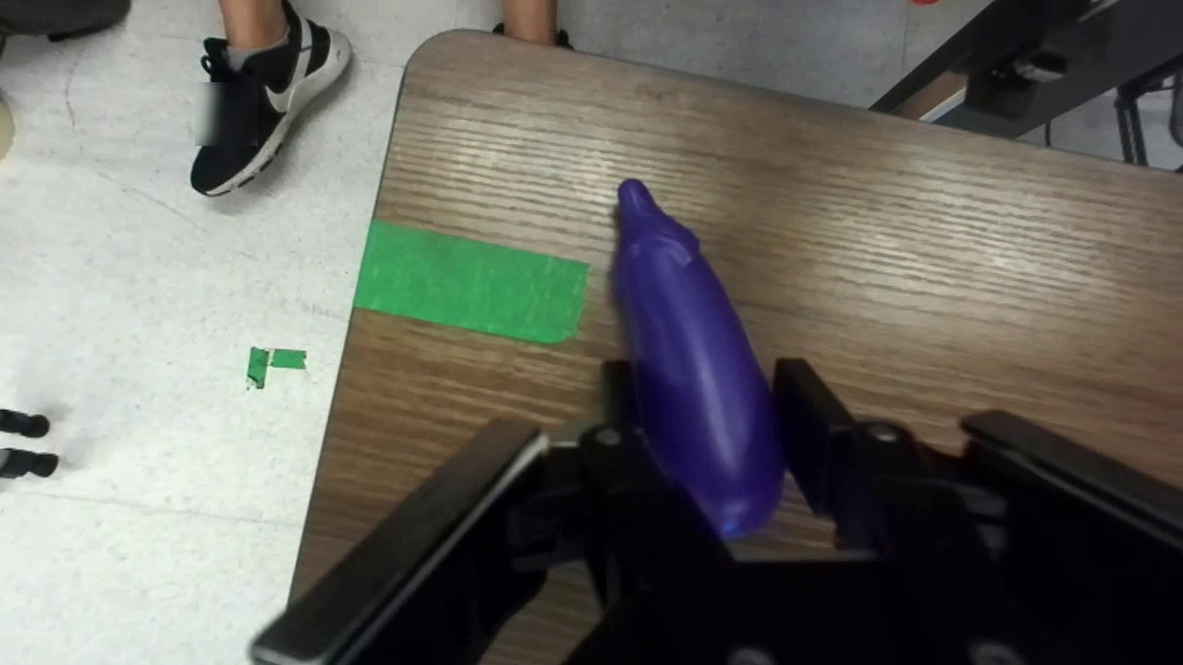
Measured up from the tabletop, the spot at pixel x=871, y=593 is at 10.7 cm.
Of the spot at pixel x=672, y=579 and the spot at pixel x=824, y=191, the spot at pixel x=672, y=579 is higher.
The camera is 19.1 cm above the tabletop.
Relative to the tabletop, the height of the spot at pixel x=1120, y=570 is 9.6 cm.
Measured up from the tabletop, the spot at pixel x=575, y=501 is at 7.3 cm.
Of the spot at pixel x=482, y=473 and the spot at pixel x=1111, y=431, the spot at pixel x=482, y=473 is higher.
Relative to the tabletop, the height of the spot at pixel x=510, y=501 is 7.9 cm.
